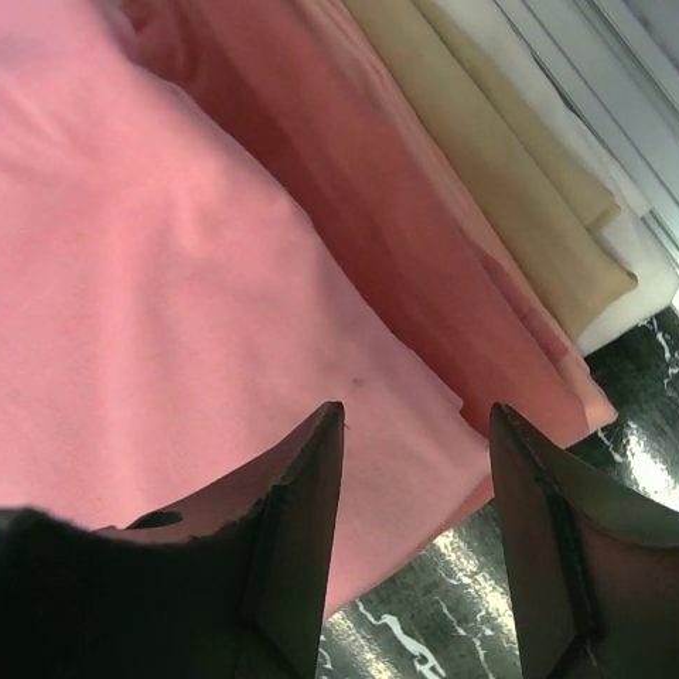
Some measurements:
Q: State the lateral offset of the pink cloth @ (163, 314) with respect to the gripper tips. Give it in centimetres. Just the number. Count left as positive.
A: 7.3
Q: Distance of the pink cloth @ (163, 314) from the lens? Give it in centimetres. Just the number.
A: 15.9
